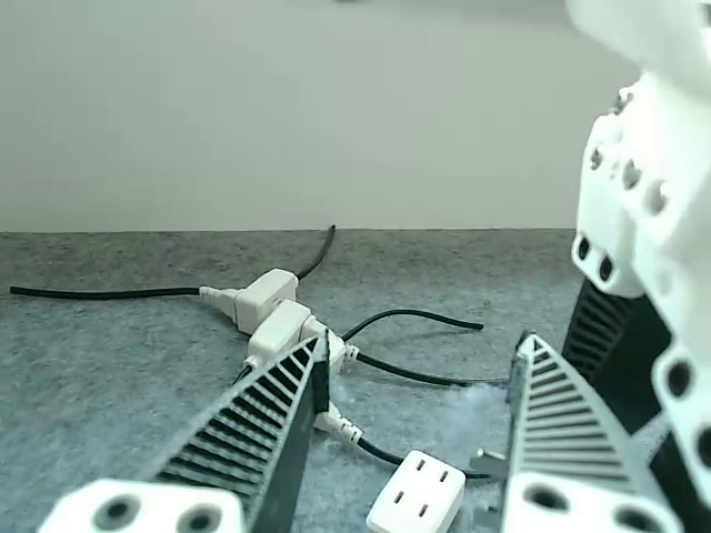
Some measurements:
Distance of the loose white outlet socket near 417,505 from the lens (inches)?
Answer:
About 8.7 inches.
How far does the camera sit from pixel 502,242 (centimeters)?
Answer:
About 51.6 centimeters.
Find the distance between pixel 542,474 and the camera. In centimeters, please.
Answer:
About 7.7 centimeters.
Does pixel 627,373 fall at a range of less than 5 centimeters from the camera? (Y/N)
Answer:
N.
